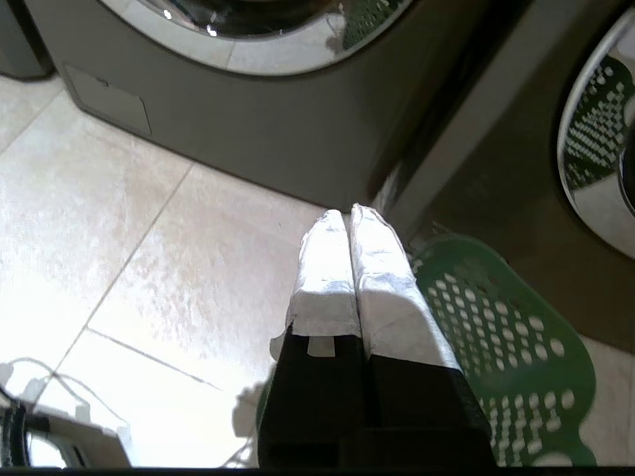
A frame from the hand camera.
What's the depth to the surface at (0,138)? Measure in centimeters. 84.8 centimeters
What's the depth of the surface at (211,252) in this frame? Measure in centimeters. 82.8 centimeters
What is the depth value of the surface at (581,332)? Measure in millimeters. 871 millimeters
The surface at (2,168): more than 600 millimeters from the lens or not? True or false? true
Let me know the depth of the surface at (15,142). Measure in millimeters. 850 millimeters
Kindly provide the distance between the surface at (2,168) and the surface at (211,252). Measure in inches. 17.5 inches
